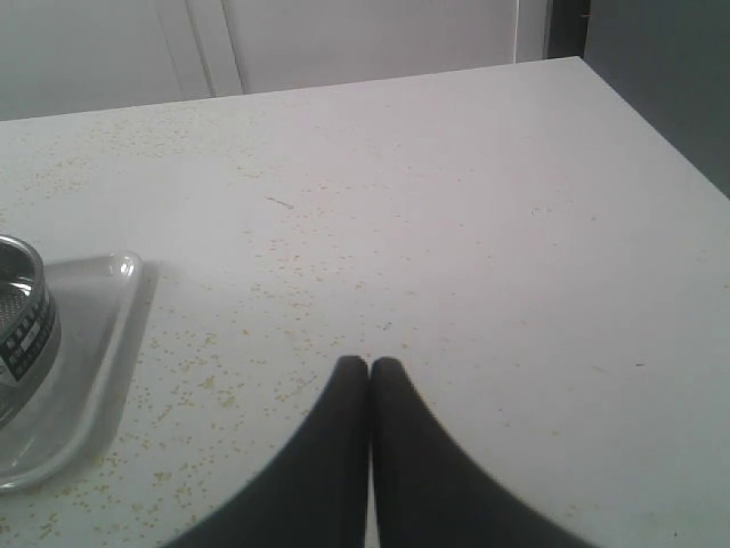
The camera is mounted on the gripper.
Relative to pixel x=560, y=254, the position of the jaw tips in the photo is lower.
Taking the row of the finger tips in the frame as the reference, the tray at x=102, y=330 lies above it.
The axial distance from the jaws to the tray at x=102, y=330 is 246 mm.
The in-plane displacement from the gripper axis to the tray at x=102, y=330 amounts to 176 mm to the left and 108 mm down.
